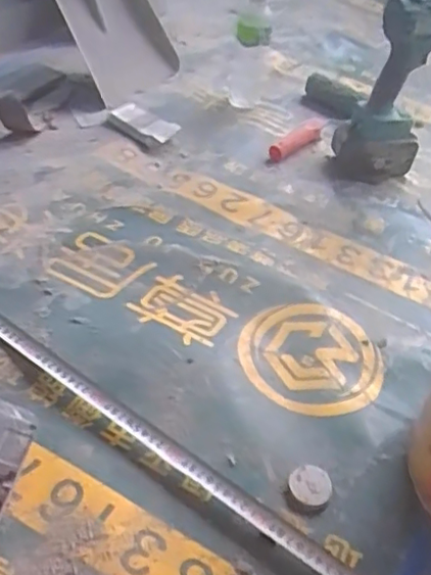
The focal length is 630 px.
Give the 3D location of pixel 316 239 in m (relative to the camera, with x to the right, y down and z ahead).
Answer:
(0.141, -0.067, 0.880)

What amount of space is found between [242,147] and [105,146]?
0.801 feet

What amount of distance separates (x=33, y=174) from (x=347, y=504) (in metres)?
0.619

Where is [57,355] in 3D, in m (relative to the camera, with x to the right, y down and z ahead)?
(-0.167, 0.073, 0.670)

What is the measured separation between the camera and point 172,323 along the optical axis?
735 millimetres

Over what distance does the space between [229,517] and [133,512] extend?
0.286ft

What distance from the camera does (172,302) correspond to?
2.498 ft

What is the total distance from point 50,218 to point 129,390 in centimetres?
30.9

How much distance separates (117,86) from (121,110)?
0.237 meters

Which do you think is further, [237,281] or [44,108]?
[44,108]

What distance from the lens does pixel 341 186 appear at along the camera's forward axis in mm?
970

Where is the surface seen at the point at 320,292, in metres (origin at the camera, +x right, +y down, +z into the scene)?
(0.134, 0.007, 0.801)

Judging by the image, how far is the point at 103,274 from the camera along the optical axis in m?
0.783

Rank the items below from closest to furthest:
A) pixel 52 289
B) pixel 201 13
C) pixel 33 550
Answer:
pixel 33 550 → pixel 52 289 → pixel 201 13

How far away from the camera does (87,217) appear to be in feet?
2.828

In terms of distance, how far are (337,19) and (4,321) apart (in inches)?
42.81

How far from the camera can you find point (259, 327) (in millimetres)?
743

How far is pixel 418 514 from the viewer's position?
0.593 metres

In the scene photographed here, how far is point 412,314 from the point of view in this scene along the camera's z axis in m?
0.788

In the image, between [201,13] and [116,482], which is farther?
[201,13]

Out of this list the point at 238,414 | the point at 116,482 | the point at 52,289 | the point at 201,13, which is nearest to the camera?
the point at 116,482

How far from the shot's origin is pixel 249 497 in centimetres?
57.6

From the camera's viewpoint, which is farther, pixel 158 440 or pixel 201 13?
pixel 201 13
